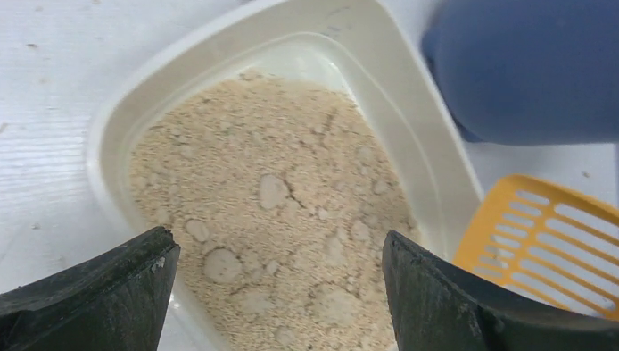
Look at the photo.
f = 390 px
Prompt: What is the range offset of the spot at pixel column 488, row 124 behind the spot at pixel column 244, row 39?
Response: 4.6 inches

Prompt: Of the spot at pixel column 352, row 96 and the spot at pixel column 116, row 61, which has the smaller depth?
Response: the spot at pixel column 116, row 61

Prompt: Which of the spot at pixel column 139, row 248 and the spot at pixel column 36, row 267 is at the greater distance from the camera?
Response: the spot at pixel column 36, row 267

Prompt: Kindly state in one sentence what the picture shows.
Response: The picture shows a view past two dark gripper fingers onto a light-coloured tray of clumped, sand-like granules, with a slotted orange implement and a blue object beside it.

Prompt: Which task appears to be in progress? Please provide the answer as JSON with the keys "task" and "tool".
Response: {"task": "cleaning clumps out of a litter tray", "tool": "slotted orange scoop"}

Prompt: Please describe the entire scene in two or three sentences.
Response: A pale, rounded tray containing tan granular material with several lighter clumps rests on a light, speckled surface. A slotted orange scoop-like implement lies at the right, below a dark blue object that is only partly visible. Two dark gripper fingers extend into view from the lower edge of the image.

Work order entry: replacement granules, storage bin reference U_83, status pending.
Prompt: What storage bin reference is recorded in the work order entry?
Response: U_83

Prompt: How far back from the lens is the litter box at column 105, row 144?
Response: 8.8 inches

